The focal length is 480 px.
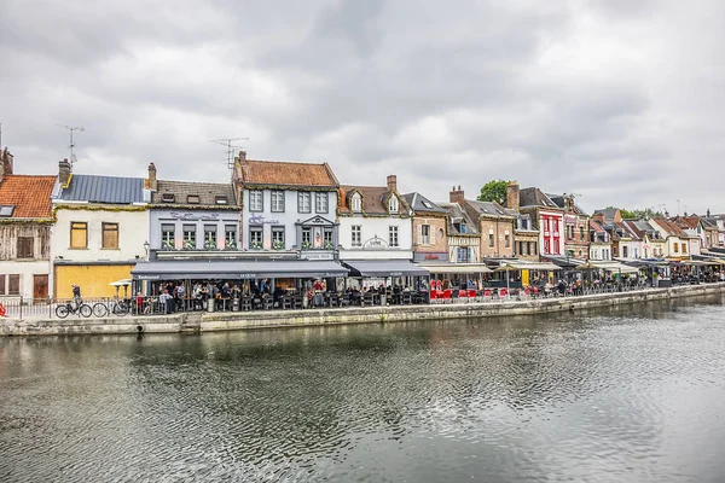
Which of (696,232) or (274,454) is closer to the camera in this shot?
(274,454)

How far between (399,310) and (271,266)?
8524 mm

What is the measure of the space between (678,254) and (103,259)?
71.9 meters

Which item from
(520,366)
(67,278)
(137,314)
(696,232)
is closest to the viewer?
(520,366)

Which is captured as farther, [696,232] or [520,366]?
[696,232]

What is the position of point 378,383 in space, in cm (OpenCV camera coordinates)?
(53, 462, 1574)

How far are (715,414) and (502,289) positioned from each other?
77.8 feet

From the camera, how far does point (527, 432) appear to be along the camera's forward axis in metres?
11.6

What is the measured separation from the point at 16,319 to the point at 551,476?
25.2 m

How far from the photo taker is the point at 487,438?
11.3 m

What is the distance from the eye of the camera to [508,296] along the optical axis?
35281mm

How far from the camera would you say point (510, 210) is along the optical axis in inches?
1955

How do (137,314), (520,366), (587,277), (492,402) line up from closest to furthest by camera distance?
(492,402), (520,366), (137,314), (587,277)

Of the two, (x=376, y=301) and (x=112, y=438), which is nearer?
(x=112, y=438)

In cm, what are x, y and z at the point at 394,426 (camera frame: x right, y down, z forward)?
(80, 463, 1206)

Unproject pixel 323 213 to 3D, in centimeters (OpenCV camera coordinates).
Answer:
(-293, -212, 3609)

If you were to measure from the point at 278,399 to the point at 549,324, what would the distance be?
20.0m

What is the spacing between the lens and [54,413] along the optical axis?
42.5 feet

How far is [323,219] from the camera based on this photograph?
35.7 metres

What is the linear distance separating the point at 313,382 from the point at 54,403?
24.4 ft

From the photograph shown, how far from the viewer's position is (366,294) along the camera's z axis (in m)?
30.1

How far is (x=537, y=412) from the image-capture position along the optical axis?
42.9ft

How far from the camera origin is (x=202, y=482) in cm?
927
